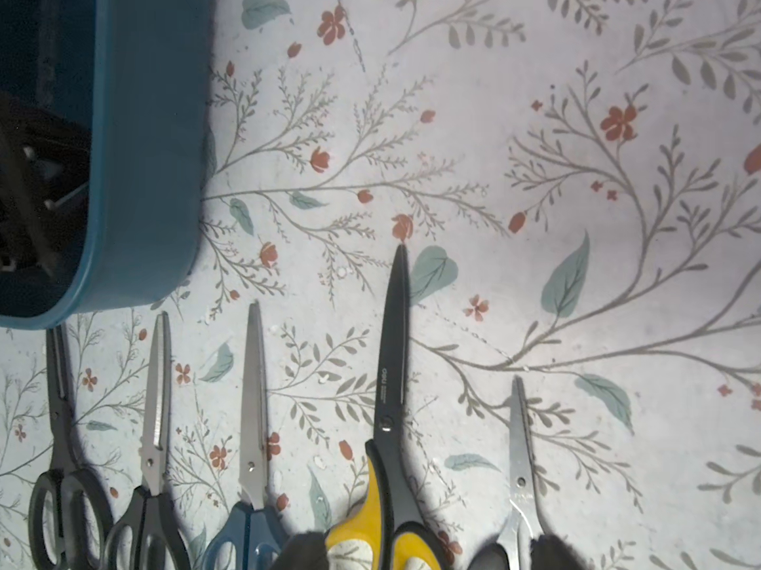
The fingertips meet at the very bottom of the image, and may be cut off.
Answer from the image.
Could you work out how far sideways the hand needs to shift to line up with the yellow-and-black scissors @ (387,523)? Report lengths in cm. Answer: left by 1.8
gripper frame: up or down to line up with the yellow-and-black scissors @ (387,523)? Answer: down
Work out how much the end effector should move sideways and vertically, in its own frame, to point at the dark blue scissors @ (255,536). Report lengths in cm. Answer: left by 8.8, down by 11.2
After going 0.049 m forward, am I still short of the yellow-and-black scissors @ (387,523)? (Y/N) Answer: Y.
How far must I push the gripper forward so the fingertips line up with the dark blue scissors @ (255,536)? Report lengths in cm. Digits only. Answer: 9.2
